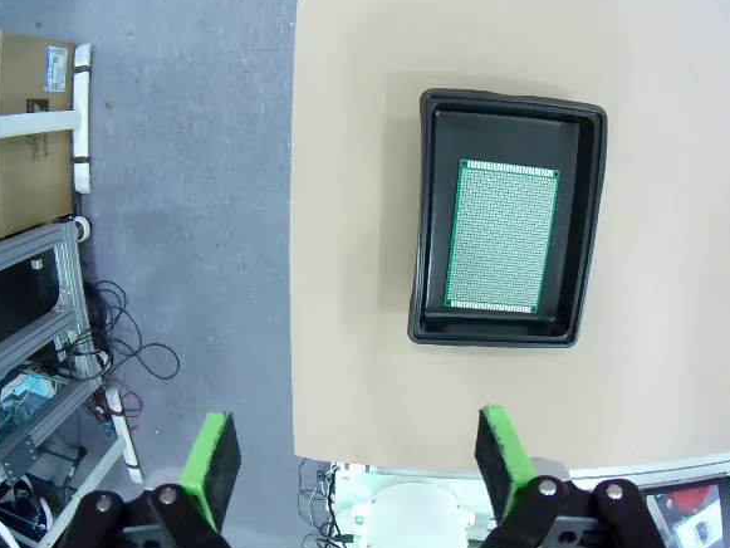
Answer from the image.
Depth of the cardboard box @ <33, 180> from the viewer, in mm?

1066 mm.

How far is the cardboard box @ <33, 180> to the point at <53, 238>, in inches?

7.4 in.

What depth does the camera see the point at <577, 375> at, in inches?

15.0 in.

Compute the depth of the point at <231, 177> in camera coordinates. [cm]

123.6 cm.

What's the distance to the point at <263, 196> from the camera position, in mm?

1246 mm.

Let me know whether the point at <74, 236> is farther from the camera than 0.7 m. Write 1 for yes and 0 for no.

1

